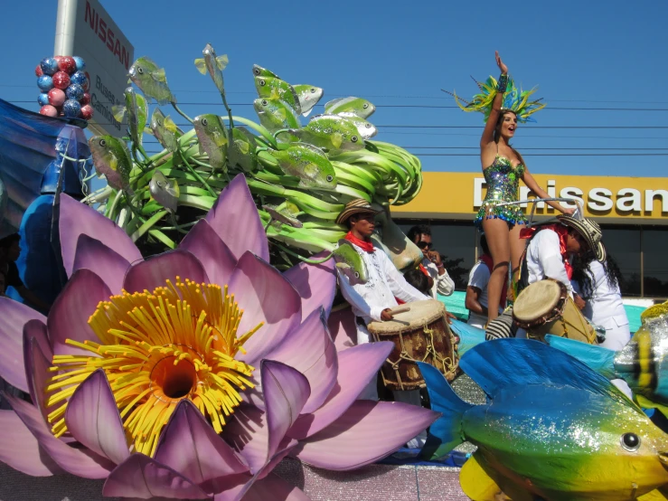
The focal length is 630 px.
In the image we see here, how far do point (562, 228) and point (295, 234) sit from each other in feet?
6.23

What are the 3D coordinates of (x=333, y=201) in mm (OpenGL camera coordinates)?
(-3, 150, -1922)

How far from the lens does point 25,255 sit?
2.05m

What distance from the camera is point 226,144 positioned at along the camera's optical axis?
1706 millimetres

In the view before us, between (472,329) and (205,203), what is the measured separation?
1.45 m

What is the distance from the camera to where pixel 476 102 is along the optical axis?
369 cm

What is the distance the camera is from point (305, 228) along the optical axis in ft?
6.05

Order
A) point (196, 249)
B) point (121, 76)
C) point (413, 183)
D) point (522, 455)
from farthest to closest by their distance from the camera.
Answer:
1. point (121, 76)
2. point (413, 183)
3. point (196, 249)
4. point (522, 455)

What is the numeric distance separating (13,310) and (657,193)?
584 inches

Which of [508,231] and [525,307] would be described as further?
[508,231]

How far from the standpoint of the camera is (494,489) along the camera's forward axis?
1340mm

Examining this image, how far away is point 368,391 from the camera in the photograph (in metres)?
2.45

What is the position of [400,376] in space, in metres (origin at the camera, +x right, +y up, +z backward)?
(0.26, -0.49, -2.43)

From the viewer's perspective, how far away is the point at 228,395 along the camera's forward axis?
135 cm

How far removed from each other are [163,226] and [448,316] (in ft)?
4.27

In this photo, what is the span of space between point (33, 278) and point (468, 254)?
494 inches

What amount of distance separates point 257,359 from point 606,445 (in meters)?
0.74

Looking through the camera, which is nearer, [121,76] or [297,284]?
[297,284]

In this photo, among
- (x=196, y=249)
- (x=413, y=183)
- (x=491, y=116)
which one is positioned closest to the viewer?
(x=196, y=249)

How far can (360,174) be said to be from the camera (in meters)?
1.96

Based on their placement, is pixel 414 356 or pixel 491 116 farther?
pixel 491 116

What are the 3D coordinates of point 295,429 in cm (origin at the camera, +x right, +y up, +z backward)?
(-8, -37, -132)

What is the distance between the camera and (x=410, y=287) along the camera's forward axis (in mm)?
2953
